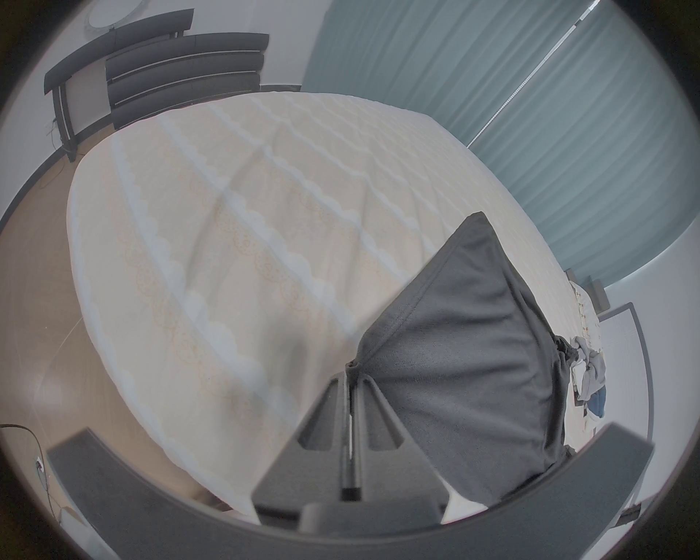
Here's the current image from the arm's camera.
Less than 100 centimeters between the lens and point (478, 177)? Write 1 for yes and 0 for no.
1
Check: point (377, 360) nearer than 30 centimeters to camera? Write 1 for yes and 0 for no.
1
What distance is point (314, 336) from the camera at?
Point (314, 336) sits about 13 centimeters away.
How far does the camera sit from point (431, 307)?
Point (431, 307) sits about 16 centimeters away.
How far is point (478, 177) to point (431, 307)?
My estimate is 69 centimeters.
